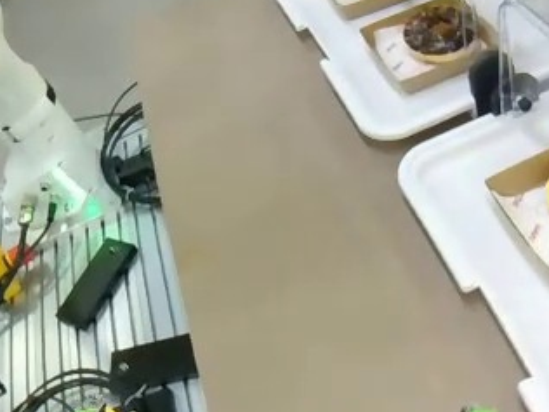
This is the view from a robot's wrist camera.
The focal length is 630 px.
Operator: So how far away from us is point <152, 400> in this picture? (Unit: millimetres) No need to be exact.
Robot: 735
Operator: What's the as-the-crow-flies distance from point <251, 287> to point <494, 61>? (Unit: millimetres) No need to be exact.
Robot: 343
Operator: Which one is closer to the lens, point <511, 306> or point <2, 129>, in this image?
Robot: point <511, 306>
